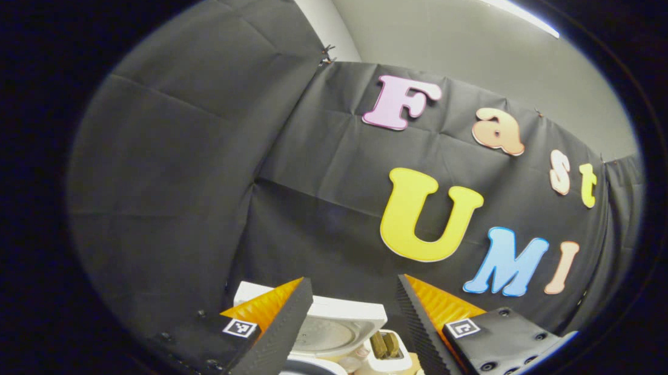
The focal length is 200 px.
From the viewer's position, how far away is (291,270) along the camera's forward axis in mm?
711

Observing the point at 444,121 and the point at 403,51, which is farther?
the point at 403,51

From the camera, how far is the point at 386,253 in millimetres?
624

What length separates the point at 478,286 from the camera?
485mm

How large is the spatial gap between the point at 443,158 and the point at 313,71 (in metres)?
0.922

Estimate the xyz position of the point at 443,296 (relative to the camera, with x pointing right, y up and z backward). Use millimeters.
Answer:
(71, -83, -95)

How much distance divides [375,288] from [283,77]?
3.677ft

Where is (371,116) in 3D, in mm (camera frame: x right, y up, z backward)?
(163, 367, -810)

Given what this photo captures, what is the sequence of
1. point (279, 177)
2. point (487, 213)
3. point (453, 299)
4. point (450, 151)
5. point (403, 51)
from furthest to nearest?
1. point (403, 51)
2. point (279, 177)
3. point (450, 151)
4. point (487, 213)
5. point (453, 299)

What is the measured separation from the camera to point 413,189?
2.114ft

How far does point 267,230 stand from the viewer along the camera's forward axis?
77.2 centimetres

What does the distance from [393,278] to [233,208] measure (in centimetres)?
70.5

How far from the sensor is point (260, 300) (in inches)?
4.08

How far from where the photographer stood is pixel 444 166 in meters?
0.649

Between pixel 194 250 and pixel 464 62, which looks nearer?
pixel 194 250

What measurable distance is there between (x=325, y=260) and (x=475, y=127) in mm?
895

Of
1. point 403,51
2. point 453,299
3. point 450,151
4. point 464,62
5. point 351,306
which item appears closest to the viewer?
point 453,299

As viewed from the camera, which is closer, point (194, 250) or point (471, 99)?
point (194, 250)

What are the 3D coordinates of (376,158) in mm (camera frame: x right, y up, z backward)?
(164, 129, -735)

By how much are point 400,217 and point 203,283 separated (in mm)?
873

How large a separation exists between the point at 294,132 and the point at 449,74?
2822mm

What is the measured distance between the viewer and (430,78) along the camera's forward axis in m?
0.780

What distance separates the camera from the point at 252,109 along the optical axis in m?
0.699
